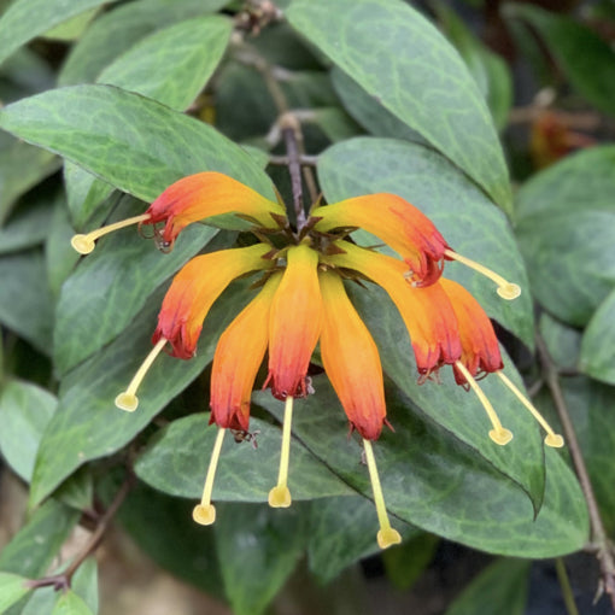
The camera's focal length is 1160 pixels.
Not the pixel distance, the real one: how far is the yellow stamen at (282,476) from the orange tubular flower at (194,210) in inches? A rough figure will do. 3 inches
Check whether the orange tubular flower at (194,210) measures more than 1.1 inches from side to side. No
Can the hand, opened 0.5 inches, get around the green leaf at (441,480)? No
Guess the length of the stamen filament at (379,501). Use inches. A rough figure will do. 1 inch
